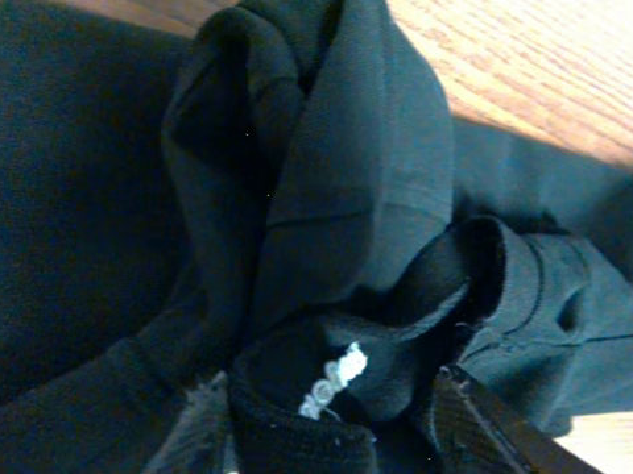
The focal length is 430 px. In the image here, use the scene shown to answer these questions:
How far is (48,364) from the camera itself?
0.433ft

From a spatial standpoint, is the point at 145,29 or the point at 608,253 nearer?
the point at 145,29

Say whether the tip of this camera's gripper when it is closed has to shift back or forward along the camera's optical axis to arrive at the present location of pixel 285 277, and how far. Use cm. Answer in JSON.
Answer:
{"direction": "forward", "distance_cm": 2.6}

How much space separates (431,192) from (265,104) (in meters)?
0.068

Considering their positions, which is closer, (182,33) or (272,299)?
(272,299)

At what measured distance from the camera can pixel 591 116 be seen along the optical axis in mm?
241

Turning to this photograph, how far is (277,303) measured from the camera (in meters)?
0.120

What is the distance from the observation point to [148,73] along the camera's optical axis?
145mm

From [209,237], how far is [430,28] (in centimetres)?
14.5

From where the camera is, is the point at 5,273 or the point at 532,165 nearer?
the point at 5,273

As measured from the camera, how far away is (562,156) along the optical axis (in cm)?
22.7

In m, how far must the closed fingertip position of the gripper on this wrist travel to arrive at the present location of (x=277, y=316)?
0.030

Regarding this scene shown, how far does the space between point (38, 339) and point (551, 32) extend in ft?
0.900

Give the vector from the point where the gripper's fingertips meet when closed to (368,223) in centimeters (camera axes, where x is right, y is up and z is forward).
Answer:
(1.2, 3.8, 2.8)

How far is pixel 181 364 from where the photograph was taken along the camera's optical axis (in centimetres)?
11.5

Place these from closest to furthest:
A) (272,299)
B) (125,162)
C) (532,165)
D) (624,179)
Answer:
(272,299)
(125,162)
(532,165)
(624,179)

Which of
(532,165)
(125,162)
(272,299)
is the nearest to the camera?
(272,299)

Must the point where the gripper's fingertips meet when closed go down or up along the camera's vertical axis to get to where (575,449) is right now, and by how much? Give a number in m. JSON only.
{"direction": "down", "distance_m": 0.087}

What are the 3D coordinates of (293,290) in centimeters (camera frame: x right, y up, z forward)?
(-0.6, -1.5, 12.0)

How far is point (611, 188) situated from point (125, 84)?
25.7 cm

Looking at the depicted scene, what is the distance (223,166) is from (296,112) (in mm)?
28

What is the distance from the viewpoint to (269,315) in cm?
12.0

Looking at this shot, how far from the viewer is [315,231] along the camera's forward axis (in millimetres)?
122

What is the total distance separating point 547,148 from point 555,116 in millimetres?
21

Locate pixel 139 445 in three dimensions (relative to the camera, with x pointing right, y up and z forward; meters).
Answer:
(-0.025, -0.030, 0.062)

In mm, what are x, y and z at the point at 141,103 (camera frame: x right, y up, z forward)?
(-58, 44, 144)

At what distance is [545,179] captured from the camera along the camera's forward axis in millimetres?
222
